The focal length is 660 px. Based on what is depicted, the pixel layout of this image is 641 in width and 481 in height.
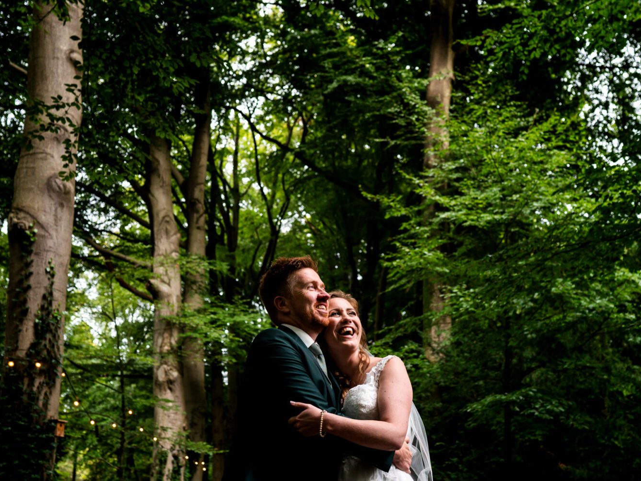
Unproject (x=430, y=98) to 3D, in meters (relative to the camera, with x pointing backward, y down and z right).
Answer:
(-13.06, -2.83, 2.19)

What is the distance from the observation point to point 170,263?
12146 mm

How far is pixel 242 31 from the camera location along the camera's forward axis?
1416 centimetres

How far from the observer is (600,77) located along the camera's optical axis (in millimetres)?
14577

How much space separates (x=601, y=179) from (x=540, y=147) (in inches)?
141

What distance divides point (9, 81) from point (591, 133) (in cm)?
1102

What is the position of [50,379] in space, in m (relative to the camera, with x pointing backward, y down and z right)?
(-6.54, 1.38, -2.68)

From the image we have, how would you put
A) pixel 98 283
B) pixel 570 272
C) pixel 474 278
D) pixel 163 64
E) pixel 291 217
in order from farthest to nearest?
1. pixel 291 217
2. pixel 98 283
3. pixel 474 278
4. pixel 570 272
5. pixel 163 64

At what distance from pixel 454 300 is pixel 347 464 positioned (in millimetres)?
6539

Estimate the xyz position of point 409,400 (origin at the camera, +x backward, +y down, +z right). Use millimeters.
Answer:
(-2860, 700, 388)

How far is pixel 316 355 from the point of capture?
9.70 feet

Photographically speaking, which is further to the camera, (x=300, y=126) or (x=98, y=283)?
(x=300, y=126)

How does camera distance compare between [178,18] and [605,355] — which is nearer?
[178,18]

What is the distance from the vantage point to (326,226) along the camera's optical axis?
19453 millimetres

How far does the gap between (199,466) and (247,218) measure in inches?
366

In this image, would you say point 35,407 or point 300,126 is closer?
point 35,407

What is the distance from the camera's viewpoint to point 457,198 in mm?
10052

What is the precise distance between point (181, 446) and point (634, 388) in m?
7.18

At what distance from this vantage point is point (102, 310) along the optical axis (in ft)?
62.3

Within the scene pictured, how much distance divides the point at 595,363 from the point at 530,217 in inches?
81.6

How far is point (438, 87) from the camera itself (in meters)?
13.0

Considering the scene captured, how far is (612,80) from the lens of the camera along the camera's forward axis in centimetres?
1393

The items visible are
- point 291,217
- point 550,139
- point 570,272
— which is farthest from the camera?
point 291,217
